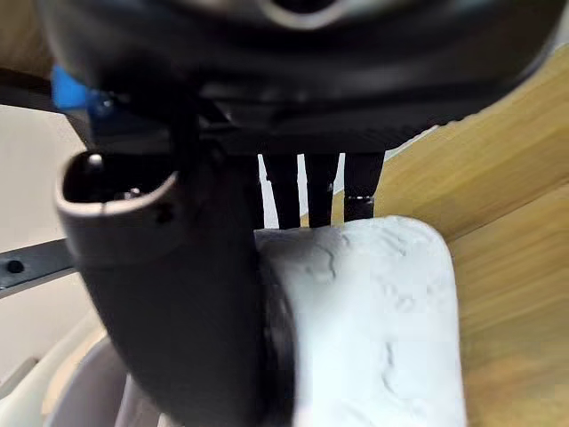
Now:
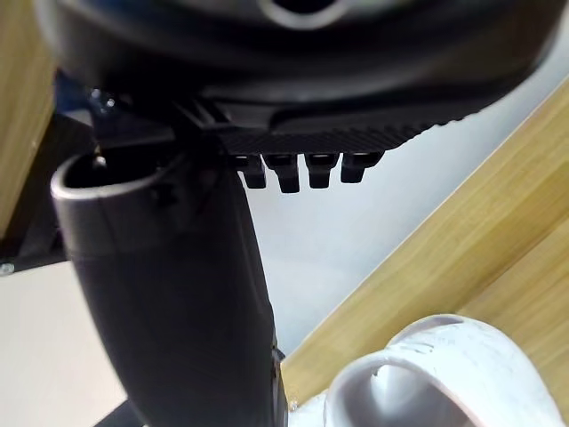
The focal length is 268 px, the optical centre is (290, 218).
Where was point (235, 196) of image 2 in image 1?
on the gripper
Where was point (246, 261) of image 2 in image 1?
on the gripper
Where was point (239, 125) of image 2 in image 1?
on the gripper
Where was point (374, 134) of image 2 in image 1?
on the gripper
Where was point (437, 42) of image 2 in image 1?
on the gripper
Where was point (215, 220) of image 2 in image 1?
on the gripper
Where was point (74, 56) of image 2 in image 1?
on the gripper
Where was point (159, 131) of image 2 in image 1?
on the gripper
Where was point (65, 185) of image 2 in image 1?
on the gripper
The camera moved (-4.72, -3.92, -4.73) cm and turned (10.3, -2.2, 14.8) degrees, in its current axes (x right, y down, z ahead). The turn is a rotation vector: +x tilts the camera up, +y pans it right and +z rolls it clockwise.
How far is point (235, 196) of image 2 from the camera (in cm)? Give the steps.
In image 1: it moves with the camera, so can't triangulate
Estimated depth ≈ 6.1 cm
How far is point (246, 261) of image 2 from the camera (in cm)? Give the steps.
In image 1: it moves with the camera, so can't triangulate
Estimated depth ≈ 6.4 cm
